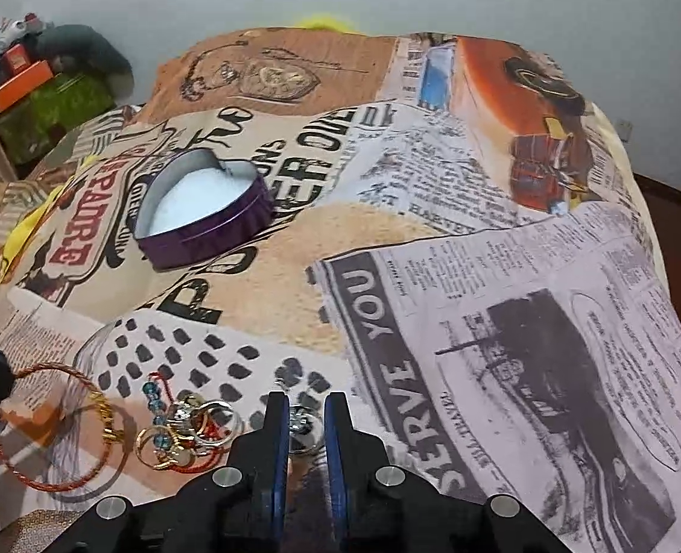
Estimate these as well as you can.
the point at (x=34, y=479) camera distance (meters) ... 0.107
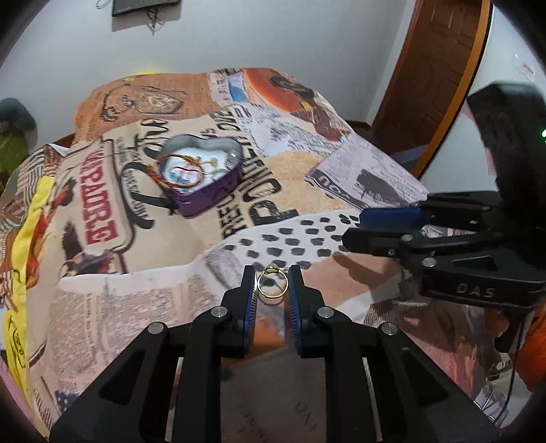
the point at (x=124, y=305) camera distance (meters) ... 0.126
